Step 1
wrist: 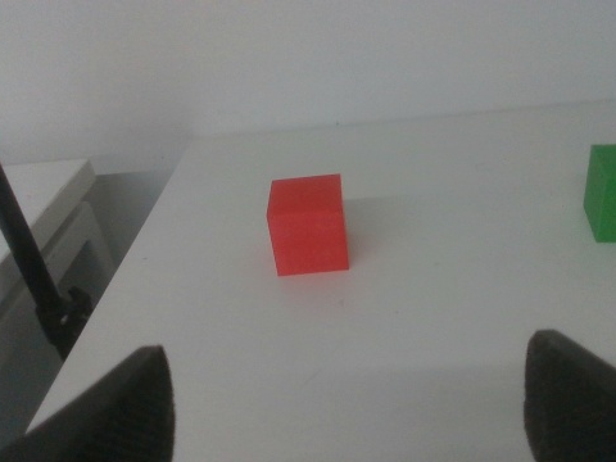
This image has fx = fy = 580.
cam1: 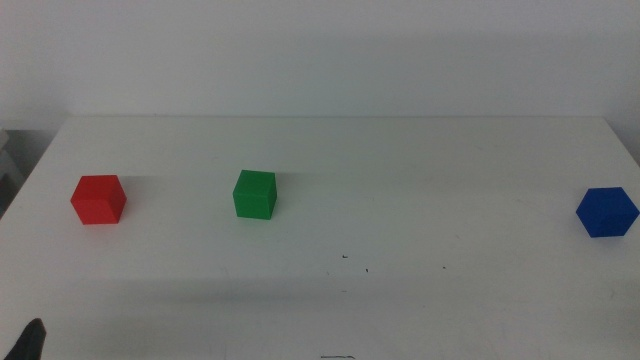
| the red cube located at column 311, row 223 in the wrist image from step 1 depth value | 0.40 meters |
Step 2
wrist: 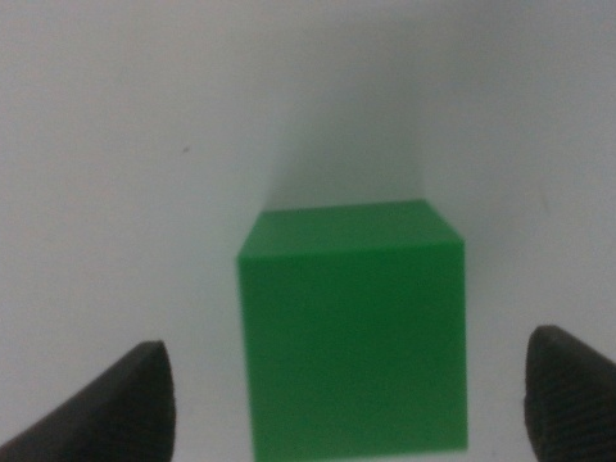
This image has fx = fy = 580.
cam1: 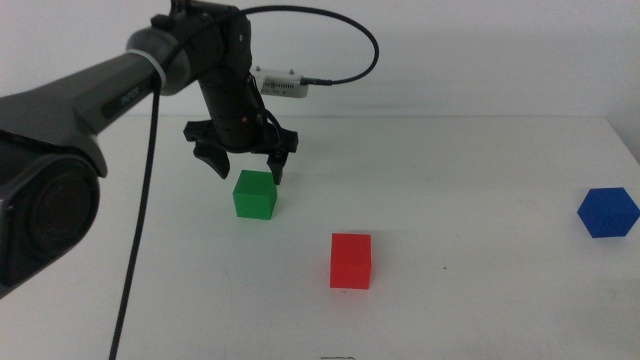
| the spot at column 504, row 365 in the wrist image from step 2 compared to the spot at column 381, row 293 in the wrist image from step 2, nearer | the spot at column 381, row 293 in the wrist image from step 2 |
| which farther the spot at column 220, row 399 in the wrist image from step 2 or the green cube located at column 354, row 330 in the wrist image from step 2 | the spot at column 220, row 399 in the wrist image from step 2 |
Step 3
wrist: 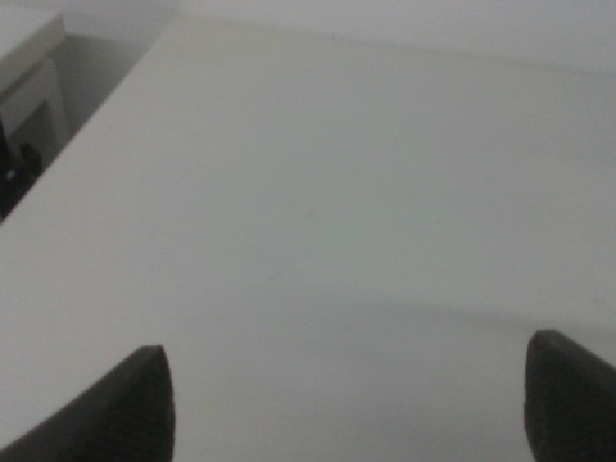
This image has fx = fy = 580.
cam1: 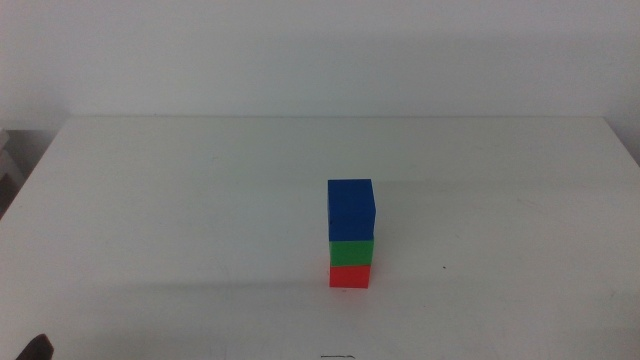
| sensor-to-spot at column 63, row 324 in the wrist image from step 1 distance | 0.45 meters |
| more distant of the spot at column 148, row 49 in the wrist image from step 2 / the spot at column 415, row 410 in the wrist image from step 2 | the spot at column 148, row 49 in the wrist image from step 2 |
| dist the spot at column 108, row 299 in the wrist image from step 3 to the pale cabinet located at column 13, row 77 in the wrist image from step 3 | 0.31 meters |
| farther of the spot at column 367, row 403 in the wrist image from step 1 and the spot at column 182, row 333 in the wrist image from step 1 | the spot at column 182, row 333 in the wrist image from step 1 |
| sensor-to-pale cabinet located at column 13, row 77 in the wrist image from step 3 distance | 0.52 meters |
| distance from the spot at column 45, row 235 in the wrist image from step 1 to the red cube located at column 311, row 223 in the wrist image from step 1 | 0.27 meters |
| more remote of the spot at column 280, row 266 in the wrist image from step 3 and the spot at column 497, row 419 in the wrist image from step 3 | the spot at column 280, row 266 in the wrist image from step 3 |
